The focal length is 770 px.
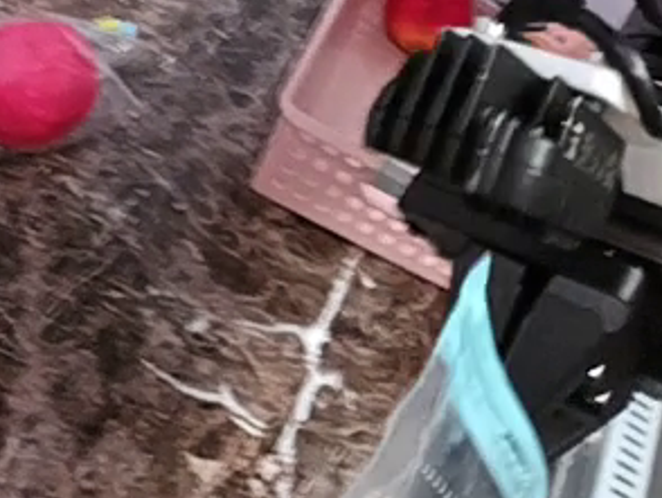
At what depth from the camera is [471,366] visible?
0.146 meters

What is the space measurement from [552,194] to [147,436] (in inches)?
11.68

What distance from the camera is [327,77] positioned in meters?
0.560

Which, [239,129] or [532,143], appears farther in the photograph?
[239,129]

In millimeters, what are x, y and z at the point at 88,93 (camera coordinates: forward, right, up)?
(398, -132, 81)

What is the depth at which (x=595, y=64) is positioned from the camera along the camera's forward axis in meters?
0.127

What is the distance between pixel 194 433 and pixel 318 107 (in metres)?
0.256

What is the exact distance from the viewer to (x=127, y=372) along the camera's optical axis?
383 mm

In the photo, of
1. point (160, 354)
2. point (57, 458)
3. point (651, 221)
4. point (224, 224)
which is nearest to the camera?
point (651, 221)

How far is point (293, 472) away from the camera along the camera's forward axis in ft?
1.279

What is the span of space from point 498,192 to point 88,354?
1.017 feet

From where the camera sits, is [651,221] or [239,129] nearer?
[651,221]

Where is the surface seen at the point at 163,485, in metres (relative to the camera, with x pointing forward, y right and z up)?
(0.359, -0.082, -0.115)

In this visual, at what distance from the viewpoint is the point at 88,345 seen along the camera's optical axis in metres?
0.383

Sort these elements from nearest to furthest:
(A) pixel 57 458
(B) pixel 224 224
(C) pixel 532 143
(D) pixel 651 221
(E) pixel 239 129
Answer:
(C) pixel 532 143, (D) pixel 651 221, (A) pixel 57 458, (B) pixel 224 224, (E) pixel 239 129

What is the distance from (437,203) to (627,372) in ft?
0.227

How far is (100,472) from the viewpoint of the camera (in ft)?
1.151

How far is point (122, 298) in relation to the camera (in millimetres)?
405

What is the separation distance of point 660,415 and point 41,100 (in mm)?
448

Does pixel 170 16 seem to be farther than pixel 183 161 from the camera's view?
Yes

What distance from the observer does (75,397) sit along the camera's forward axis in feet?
1.198

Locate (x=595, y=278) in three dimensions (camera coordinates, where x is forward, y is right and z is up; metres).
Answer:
(0.174, 0.062, -0.008)

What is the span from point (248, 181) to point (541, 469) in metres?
0.322
